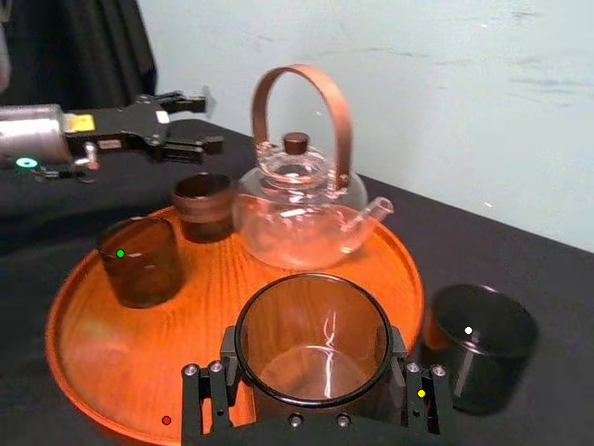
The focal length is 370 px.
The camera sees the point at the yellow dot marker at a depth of 14.6 cm.
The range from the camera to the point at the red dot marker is 23.8 cm.
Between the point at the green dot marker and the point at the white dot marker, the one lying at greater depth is the point at the green dot marker.
